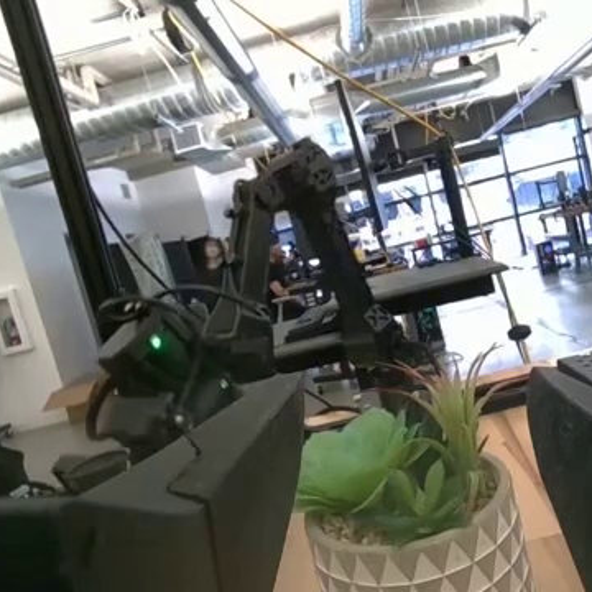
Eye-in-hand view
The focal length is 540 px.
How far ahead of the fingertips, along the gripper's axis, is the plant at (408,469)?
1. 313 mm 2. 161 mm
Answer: 2
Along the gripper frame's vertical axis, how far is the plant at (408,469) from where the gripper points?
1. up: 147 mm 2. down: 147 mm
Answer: 2
